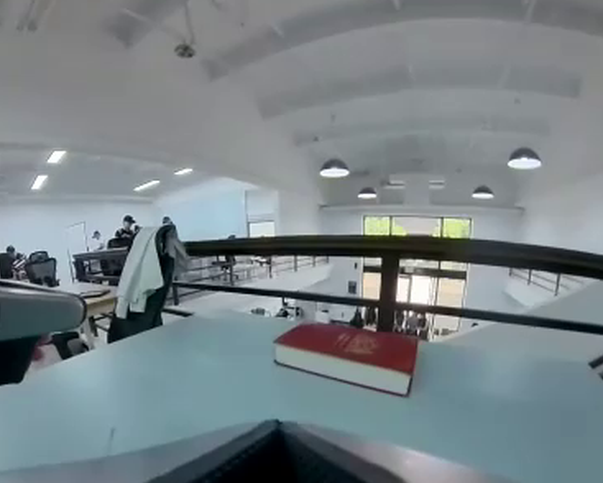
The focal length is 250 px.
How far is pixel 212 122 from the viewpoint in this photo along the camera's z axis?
152.33 inches

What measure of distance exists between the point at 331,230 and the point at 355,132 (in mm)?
2779

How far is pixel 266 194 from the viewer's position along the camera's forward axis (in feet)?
19.159

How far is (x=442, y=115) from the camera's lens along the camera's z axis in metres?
4.566

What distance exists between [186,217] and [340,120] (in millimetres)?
4210

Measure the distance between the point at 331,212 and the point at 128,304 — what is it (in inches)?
254.81

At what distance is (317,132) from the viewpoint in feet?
17.954

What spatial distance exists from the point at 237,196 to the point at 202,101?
2519 millimetres

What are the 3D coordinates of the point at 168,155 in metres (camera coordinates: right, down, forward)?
(-1.812, -1.276, 3.249)

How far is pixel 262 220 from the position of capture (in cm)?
593.8

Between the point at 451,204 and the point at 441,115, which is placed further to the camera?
the point at 451,204

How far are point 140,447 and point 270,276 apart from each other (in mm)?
5458

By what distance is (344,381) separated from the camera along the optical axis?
1.333ft

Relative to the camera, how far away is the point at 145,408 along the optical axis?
0.299m

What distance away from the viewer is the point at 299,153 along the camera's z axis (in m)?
6.191

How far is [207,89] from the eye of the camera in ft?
12.127

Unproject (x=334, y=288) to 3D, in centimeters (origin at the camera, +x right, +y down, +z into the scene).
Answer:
(95.8, 132.7, 706.9)

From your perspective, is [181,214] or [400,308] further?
[181,214]

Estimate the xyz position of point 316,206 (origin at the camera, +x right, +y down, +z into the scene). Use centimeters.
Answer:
(40.1, -97.0, 691.3)

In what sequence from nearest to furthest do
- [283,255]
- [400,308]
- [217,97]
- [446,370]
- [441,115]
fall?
[446,370] → [400,308] → [283,255] → [217,97] → [441,115]

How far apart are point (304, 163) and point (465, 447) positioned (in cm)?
661.6

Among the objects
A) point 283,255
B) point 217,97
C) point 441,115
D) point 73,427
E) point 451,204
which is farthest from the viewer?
point 451,204
